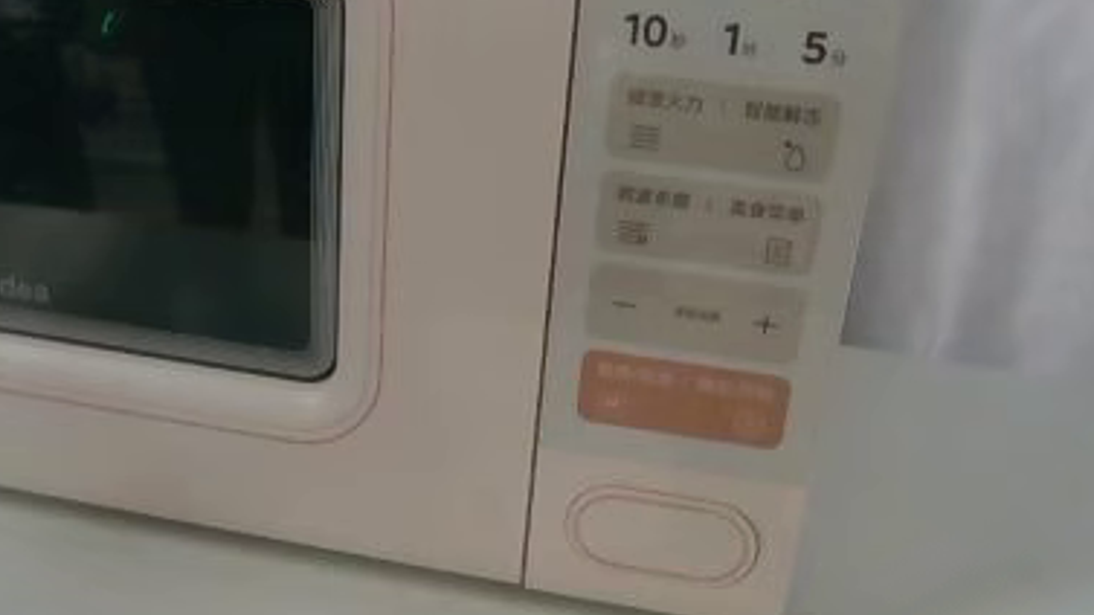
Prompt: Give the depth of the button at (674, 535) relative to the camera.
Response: Seen from the camera, the button at (674, 535) lies at a depth of 34.3 centimetres.

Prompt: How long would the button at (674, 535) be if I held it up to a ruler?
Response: Taking its longest dimension, the button at (674, 535) measures about 5.6 centimetres.

